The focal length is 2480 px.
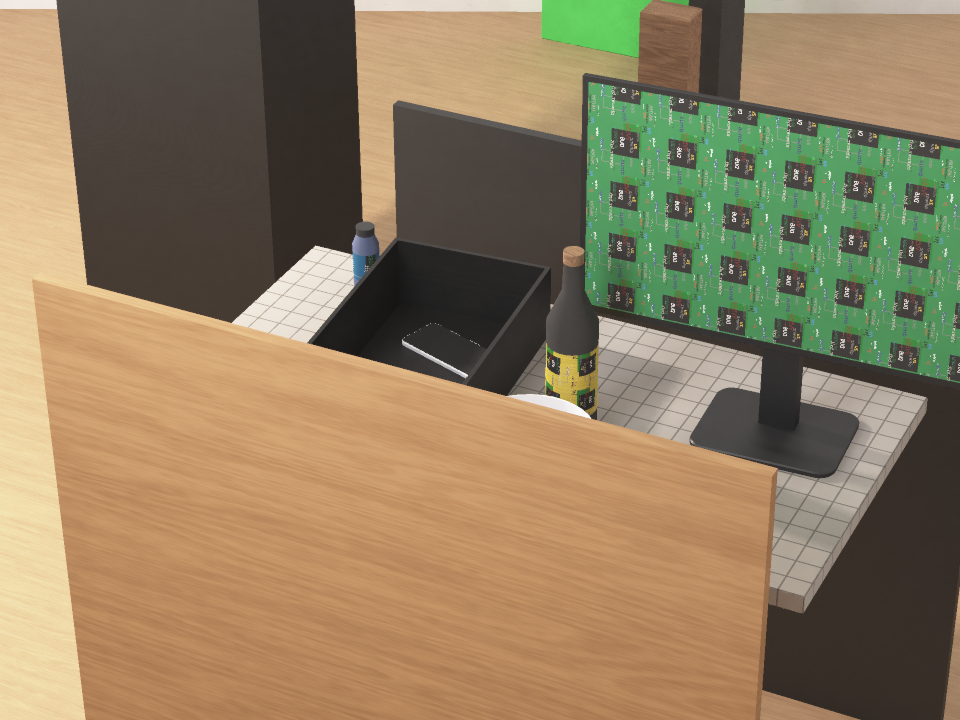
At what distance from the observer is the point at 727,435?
11.902ft

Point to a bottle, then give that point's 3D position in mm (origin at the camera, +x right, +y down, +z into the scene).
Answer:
(364, 249), at (-184, -176, 3962)

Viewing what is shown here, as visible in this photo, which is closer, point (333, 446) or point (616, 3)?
point (333, 446)

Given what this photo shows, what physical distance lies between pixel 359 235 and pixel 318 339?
0.342 meters

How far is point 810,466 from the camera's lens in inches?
140.17

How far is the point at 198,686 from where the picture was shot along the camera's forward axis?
3.659 meters

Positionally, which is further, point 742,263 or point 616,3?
point 616,3

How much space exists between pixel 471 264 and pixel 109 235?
1.454m

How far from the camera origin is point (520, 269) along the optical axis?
383.7cm

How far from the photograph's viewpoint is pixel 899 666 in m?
4.400

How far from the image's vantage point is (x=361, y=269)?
13.065 ft

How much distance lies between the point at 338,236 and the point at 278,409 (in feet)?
6.237

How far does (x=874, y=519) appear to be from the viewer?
4.264 metres

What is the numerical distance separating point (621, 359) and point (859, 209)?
0.562 m

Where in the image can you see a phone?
[445,348]

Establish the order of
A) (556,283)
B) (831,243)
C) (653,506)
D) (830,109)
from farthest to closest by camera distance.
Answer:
1. (830,109)
2. (556,283)
3. (831,243)
4. (653,506)

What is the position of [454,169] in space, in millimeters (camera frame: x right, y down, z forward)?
(-44, -330, 4298)

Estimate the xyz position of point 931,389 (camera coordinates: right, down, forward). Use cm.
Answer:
(74.2, 4.8, 408.1)

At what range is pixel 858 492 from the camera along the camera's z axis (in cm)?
352.3
